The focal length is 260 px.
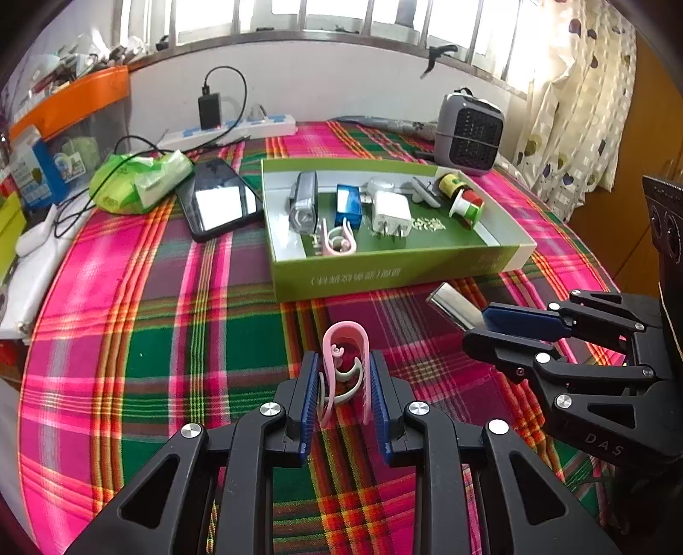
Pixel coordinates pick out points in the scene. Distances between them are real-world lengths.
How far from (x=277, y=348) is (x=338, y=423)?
0.057m

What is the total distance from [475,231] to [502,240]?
0.109 feet

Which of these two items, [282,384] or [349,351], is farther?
[349,351]

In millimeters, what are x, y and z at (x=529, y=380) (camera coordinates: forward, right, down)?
(97, 91, 43)

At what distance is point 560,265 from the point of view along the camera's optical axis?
0.806 feet

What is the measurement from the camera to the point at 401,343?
0.162m

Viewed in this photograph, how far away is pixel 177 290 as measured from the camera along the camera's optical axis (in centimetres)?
16.9

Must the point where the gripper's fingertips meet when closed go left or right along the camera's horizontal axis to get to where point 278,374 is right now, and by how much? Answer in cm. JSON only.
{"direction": "left", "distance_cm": 3.4}

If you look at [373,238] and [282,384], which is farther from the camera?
[373,238]

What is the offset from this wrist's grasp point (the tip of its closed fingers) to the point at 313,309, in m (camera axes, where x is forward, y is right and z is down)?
(0.041, -0.017, -0.022)

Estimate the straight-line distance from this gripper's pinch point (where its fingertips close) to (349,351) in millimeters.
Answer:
6

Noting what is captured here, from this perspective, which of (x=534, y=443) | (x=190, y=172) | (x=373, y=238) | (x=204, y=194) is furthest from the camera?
(x=190, y=172)

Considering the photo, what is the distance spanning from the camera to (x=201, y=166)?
0.280m

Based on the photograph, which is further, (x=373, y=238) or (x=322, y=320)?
(x=373, y=238)

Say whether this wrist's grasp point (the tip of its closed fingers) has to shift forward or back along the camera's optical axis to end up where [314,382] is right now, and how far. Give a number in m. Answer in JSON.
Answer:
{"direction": "back", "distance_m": 0.033}

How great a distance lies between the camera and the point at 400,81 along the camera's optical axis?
1.474 feet

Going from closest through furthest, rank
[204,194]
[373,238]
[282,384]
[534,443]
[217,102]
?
[282,384] < [534,443] < [373,238] < [204,194] < [217,102]

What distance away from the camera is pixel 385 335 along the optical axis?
6.47 inches

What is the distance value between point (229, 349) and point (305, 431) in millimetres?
94

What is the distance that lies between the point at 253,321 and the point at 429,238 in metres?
0.167

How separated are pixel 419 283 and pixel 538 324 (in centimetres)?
9.1

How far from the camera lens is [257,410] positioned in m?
0.076

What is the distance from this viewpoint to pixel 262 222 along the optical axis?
226 mm

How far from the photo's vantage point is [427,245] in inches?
8.72

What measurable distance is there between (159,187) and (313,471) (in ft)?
0.950

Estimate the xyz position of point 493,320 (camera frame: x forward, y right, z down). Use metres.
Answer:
(0.142, 0.094, 0.019)

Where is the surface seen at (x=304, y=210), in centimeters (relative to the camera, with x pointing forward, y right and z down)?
(18.6, -2.6, -5.9)
